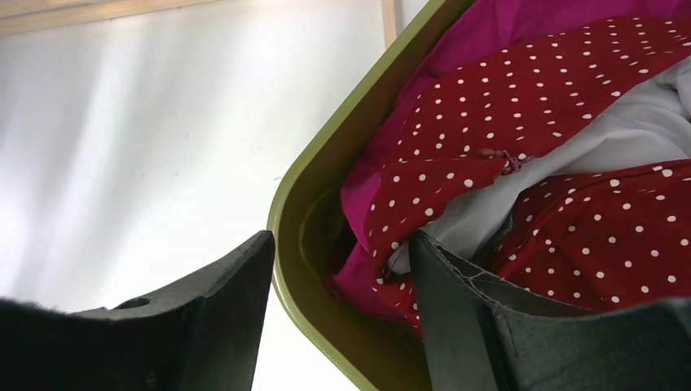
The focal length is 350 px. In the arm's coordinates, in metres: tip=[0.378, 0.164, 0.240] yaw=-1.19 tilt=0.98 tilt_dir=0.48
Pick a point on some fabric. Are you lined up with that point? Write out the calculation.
Fabric: pixel (499, 112)
Spot straight below the gripper: (360, 233)
Error right in the picture: about 0.076 m
Error up in the picture: about 0.062 m
Picture right, in the arm's axes = (cos(yaw), sin(yaw)) = (cos(-1.19), sin(-1.19)) = (0.372, -0.928)
Picture up, in the arm's axes = (-sin(yaw), cos(yaw)) = (0.928, 0.372)
Move = error right * picture right + error up * picture up = 0.076 * (0.372, -0.928) + 0.062 * (0.928, 0.372) = (0.086, -0.047) m
Goal = tip + move = (0.378, 0.164) + (0.086, -0.047) = (0.464, 0.117) m
Distance to move = sqrt(0.086^2 + (-0.047)^2) = 0.098 m
Lined up (within 0.02 m)? 0.098 >= 0.02, so no
